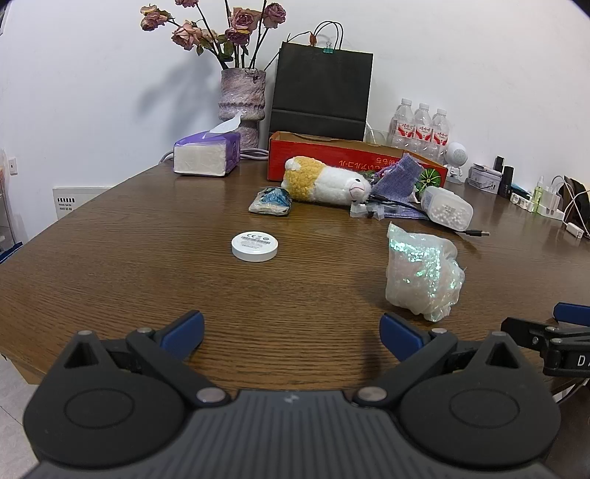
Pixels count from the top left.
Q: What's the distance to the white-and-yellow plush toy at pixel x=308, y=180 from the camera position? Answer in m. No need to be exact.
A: 0.35 metres, roughly.
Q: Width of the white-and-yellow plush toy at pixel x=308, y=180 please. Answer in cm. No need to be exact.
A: Maybe 5 centimetres.
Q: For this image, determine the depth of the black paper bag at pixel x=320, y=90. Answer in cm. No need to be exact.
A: Looks like 65 centimetres.
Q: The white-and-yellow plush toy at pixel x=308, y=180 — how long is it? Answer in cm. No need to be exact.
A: I'd put the white-and-yellow plush toy at pixel x=308, y=180 at 12 centimetres.
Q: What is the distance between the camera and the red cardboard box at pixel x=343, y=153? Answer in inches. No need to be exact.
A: Around 17 inches.
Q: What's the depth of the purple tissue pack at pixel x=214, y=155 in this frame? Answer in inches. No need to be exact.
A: I'd say 18 inches.
